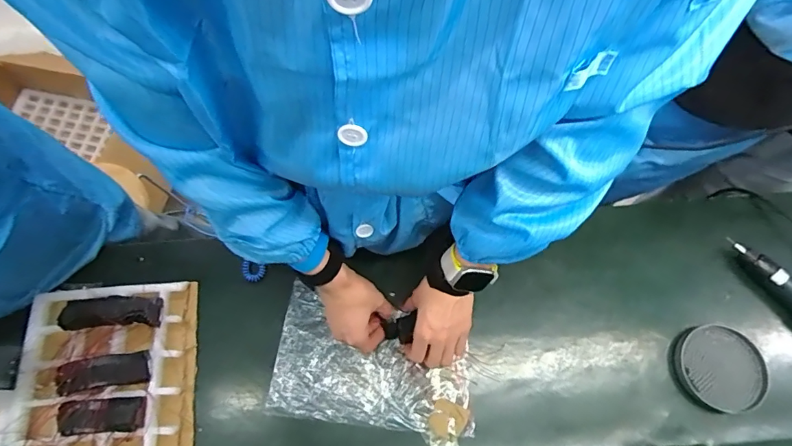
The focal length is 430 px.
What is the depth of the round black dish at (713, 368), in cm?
60.2
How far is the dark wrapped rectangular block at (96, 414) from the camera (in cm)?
55.4
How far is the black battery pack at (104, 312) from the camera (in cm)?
60.7
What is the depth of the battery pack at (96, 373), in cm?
57.1
